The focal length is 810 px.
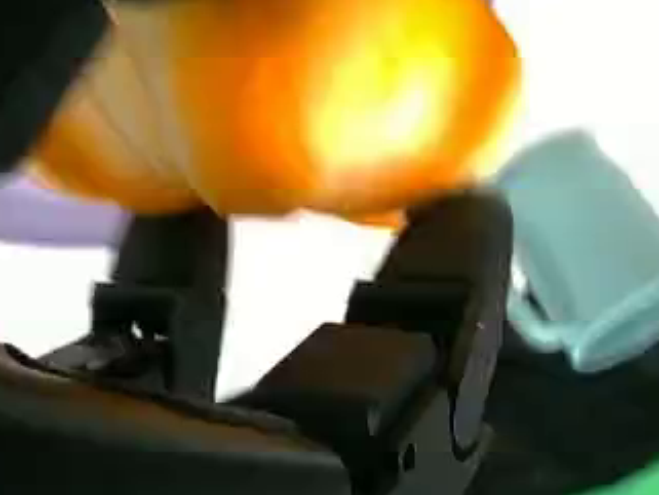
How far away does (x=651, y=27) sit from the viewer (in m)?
0.350

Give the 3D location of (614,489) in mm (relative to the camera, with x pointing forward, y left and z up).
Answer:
(837, -304, -259)

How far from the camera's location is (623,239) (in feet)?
1.177

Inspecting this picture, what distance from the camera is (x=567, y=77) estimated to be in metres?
0.352

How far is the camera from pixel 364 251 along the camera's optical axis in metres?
0.406

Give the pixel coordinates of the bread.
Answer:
(304, 68)

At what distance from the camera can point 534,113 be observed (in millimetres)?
365

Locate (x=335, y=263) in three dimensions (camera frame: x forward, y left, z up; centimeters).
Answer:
(40.3, -0.3, -0.8)

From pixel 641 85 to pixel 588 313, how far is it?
119 mm

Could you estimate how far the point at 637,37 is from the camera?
0.351 metres

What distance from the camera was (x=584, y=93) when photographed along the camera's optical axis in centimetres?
37.0

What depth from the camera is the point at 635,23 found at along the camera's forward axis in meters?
0.341

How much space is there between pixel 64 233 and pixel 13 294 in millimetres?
70
